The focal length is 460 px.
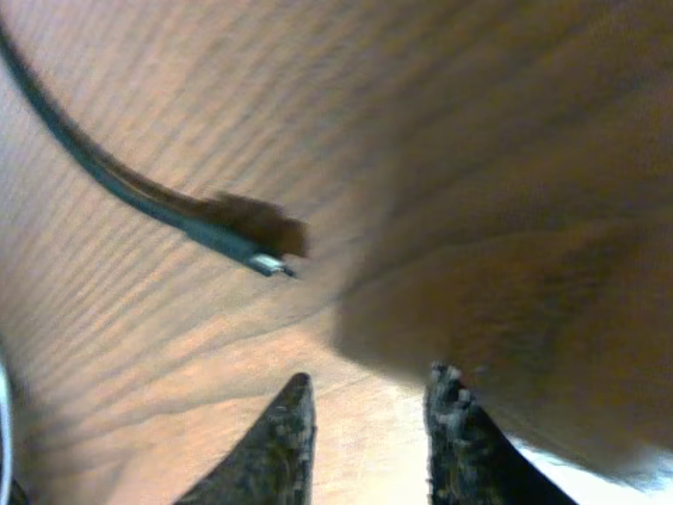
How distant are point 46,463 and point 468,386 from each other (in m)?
0.217

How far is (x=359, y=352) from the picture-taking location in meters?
0.106

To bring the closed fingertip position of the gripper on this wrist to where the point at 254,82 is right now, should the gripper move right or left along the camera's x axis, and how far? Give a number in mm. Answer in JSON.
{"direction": "left", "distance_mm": 23}

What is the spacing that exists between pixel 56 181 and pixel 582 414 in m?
0.163

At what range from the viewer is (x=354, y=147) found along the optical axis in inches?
3.65

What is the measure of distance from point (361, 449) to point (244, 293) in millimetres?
49

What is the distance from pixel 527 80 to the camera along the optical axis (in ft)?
0.239

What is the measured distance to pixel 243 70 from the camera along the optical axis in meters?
0.102

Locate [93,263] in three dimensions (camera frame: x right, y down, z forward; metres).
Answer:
(-0.080, 0.003, 0.154)

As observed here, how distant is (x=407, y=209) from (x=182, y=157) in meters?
0.063

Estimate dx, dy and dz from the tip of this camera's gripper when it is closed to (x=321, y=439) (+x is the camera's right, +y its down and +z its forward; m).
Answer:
(-0.009, 0.015, 0.025)

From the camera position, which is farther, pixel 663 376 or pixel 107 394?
pixel 107 394

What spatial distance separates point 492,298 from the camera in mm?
85

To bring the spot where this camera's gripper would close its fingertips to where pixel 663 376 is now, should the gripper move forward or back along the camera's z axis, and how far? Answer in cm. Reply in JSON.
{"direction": "back", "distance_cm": 2.2}

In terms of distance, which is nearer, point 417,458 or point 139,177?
point 417,458

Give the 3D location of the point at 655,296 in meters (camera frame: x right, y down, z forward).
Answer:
(0.052, 0.007, 0.071)

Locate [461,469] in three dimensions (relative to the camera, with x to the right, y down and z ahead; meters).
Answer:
(0.020, 0.035, 0.073)

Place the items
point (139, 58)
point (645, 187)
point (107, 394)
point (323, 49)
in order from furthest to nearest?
1. point (107, 394)
2. point (139, 58)
3. point (323, 49)
4. point (645, 187)

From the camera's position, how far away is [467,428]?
71mm

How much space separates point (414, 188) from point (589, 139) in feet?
0.103

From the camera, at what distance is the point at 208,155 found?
0.114 metres

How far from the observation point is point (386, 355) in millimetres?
102

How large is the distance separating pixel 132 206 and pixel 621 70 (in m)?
0.124

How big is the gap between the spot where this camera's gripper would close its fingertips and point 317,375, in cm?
2.2

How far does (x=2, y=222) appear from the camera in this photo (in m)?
0.179

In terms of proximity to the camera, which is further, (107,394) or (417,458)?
(107,394)

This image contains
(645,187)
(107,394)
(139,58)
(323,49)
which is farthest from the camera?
(107,394)
